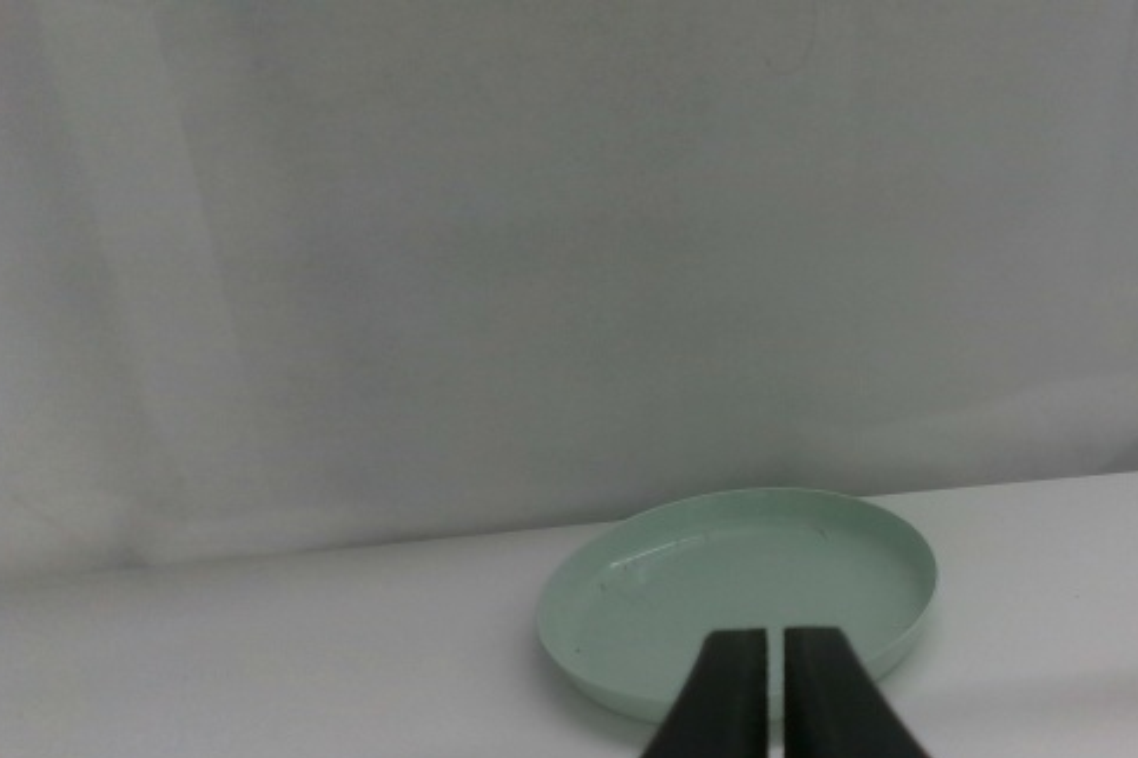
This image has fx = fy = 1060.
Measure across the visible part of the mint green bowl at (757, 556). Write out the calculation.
Real size ≈ 18.0 cm
Edge pixels: (537, 608), (928, 600)
Apparent size = √((928 − 537)² + (608 − 600)²) = 391 px
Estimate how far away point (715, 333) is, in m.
0.585
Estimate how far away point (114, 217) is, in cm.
54.3
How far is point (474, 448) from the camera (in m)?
0.603
